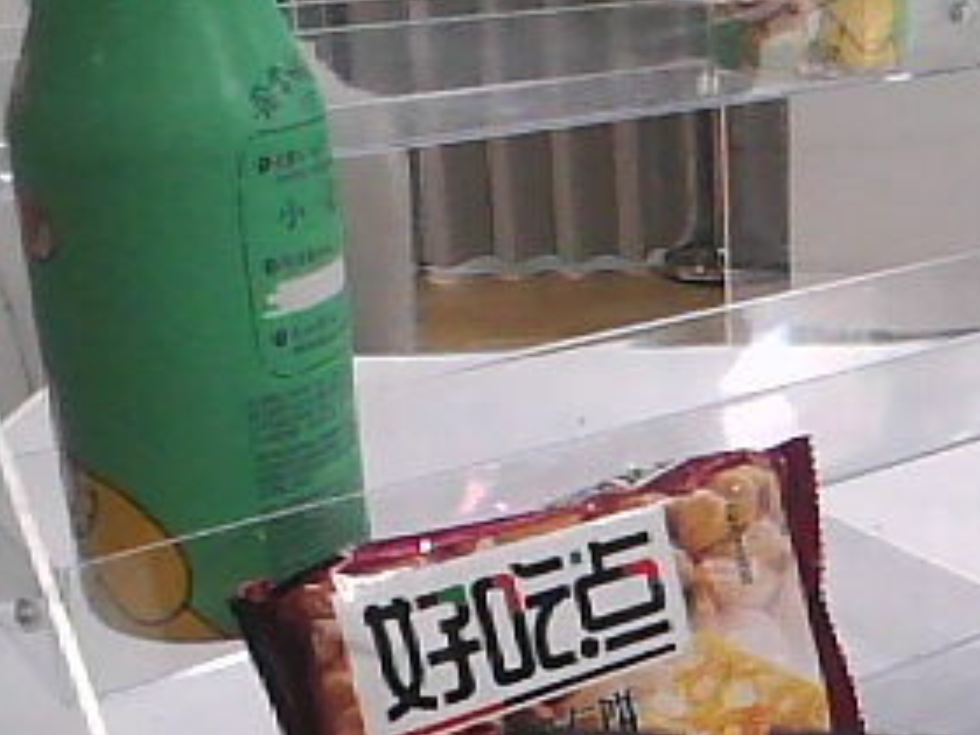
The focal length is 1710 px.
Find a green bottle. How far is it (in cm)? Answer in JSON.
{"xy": [183, 232], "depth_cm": 35.1}
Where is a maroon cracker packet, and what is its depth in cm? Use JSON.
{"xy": [572, 687], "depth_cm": 37.2}
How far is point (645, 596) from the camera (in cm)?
38.4
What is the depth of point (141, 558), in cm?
36.7
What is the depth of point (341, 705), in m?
0.35
